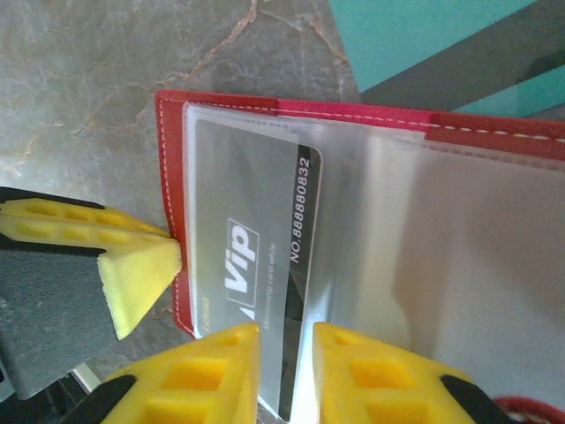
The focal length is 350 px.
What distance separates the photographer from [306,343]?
9.6 cm

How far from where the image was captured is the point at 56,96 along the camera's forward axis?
0.198 meters

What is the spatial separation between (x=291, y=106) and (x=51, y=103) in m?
0.184

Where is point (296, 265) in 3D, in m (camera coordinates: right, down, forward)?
(0.003, 0.015, 0.092)

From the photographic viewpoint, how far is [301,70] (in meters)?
0.094

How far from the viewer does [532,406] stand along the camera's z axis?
0.231ft

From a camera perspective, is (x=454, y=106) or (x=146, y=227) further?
(x=146, y=227)

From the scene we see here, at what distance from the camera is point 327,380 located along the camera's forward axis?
6.6 centimetres

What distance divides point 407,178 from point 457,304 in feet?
0.096

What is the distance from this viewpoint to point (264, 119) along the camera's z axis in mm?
91

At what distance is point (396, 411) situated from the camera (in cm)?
5.8

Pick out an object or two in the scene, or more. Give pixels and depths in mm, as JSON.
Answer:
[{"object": "holder", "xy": [494, 128], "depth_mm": 64}, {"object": "teal credit card", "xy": [415, 35], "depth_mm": 74}, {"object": "grey VIP credit card", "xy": [252, 230], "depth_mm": 101}]

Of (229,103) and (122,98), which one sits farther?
(122,98)

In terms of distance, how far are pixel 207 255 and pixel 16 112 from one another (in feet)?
0.743

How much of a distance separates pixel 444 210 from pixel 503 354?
0.107 feet

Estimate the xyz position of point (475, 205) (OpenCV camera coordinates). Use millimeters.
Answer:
(38, -1, 69)

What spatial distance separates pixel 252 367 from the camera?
77 millimetres

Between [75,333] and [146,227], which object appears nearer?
[75,333]
